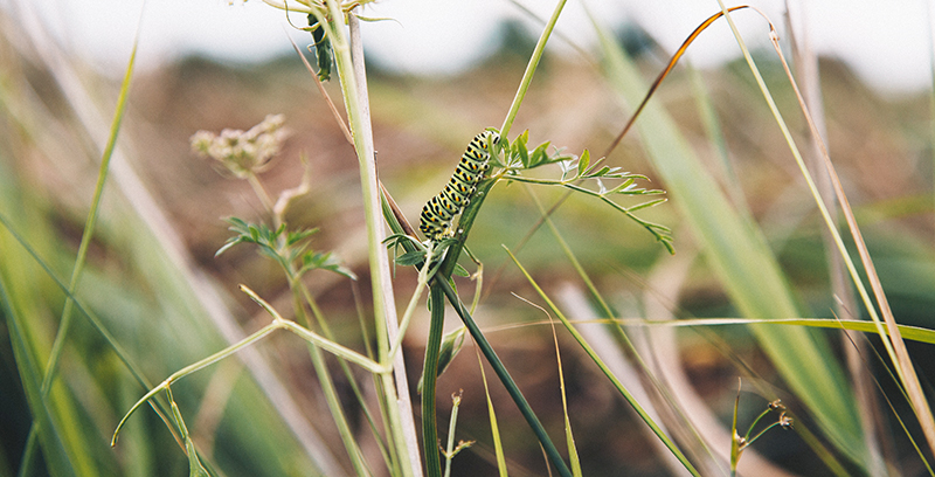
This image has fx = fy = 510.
In camera coordinates, the caterpillar body segment at x=457, y=188 has a depth of 15.0 cm.
From the lens, the spot at x=733, y=271 is about 30.4 cm away.
Looking through the camera, the leaf cluster at x=582, y=174 is about 15.4 cm away.
Along the camera's viewing axis, the umbel flower head at x=243, y=145 is 22.8 cm out.
The spot at x=733, y=271 and the umbel flower head at x=243, y=145 sit about 27.4 cm from each other.
Measured point to point, the caterpillar body segment at x=457, y=188 and the leaf cluster at x=582, y=174 are 3.8 cm apart.
The camera is separated from the spot at x=256, y=154 by 22.8 cm.
